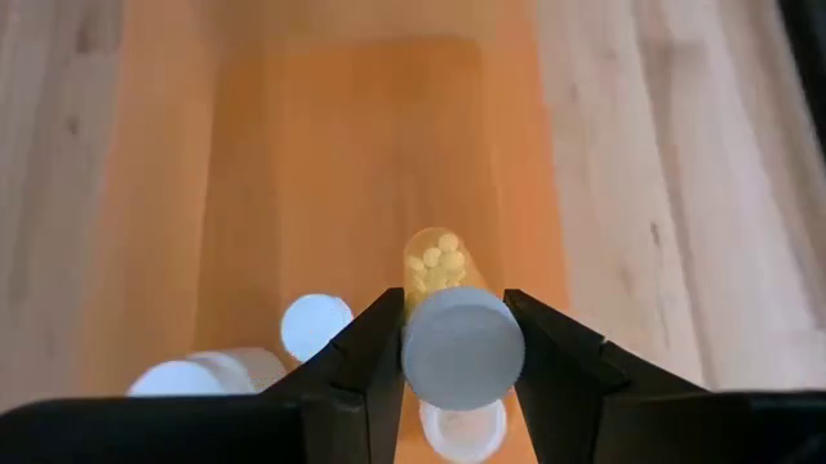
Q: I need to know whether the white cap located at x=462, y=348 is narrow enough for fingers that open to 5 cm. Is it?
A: yes
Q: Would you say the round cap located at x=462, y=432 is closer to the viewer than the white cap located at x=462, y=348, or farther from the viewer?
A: farther
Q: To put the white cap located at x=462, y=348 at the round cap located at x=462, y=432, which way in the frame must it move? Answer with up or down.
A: down
